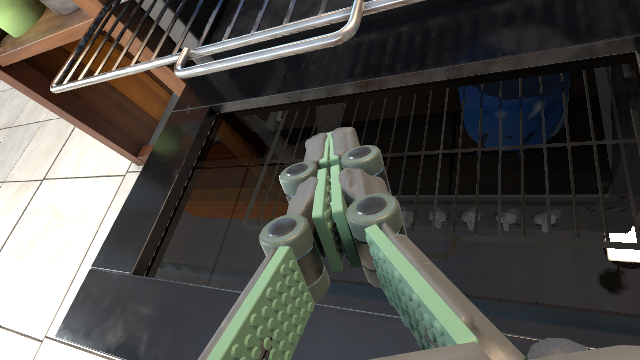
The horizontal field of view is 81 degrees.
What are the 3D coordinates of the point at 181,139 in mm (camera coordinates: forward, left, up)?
(588, 218, 64)

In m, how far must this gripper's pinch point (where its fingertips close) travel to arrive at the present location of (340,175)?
0.036

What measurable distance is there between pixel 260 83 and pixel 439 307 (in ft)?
1.779

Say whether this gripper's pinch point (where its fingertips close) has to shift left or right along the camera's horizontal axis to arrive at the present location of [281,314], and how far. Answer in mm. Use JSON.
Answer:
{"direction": "left", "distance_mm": 18}

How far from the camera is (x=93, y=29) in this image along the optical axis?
477 mm

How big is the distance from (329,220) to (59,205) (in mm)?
1479

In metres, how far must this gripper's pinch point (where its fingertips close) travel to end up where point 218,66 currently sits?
0.162

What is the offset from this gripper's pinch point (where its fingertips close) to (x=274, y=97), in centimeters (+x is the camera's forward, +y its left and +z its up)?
(37.8, 7.4, 11.6)

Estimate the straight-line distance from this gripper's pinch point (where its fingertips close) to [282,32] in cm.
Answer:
15.2

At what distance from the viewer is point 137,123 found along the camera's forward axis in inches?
46.31

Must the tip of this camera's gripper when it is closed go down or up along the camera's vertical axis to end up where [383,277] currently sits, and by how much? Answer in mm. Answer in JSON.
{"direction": "down", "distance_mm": 31}

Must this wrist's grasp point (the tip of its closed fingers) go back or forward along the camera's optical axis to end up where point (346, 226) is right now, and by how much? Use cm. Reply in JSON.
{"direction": "back", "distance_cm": 5.3}

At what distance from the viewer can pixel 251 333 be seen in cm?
8.7

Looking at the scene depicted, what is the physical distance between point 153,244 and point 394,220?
477mm

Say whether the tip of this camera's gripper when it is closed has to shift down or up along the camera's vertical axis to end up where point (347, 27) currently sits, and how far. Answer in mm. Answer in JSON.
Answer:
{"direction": "up", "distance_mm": 90}

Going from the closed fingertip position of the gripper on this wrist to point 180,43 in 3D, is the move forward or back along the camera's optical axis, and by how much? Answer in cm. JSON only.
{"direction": "forward", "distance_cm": 16.9}

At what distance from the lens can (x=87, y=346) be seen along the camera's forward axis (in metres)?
0.444

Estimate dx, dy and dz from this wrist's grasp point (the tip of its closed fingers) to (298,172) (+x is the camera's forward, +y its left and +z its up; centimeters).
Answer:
(-2.5, 1.6, -0.2)

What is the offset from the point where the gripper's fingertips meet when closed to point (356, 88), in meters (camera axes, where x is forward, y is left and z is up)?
(0.321, -0.041, 0.116)

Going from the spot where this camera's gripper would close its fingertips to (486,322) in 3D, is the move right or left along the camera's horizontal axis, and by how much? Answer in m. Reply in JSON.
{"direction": "right", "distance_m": 0.026}
